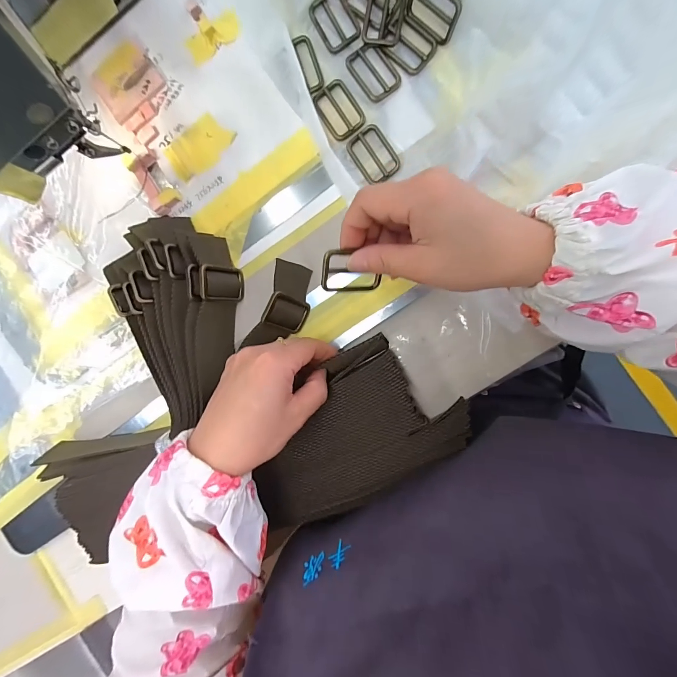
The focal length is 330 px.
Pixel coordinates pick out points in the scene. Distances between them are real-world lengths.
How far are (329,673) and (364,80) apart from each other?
0.38 metres

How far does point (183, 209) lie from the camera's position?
29.8 cm

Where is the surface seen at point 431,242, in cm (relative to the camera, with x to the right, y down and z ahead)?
(5.1, -5.3, 18.2)

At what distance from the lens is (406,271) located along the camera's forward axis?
7.61 inches

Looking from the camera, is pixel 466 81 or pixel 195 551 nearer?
pixel 195 551

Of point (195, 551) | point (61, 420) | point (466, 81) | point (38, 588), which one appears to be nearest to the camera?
point (195, 551)

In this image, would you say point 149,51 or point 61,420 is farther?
point 61,420

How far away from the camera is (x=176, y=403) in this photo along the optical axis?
26.8 centimetres

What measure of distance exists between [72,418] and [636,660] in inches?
16.52

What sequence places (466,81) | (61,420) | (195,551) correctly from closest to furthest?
(195,551) → (466,81) → (61,420)

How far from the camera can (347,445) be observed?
0.26 meters

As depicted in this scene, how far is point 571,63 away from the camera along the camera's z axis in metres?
0.22

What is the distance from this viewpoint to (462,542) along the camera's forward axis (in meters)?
0.17

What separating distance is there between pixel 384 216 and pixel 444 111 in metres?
0.14

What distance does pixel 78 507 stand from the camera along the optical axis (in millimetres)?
295

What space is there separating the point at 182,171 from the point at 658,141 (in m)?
0.36

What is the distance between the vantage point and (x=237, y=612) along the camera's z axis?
0.777 feet

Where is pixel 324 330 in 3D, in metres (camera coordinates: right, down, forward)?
(-0.012, -0.007, 0.289)

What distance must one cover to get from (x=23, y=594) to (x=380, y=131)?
59.0 cm

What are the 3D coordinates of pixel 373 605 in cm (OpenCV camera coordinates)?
(1.8, 13.4, 16.5)

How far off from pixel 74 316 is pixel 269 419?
244mm

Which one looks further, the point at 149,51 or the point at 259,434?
the point at 149,51

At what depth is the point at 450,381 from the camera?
0.28m
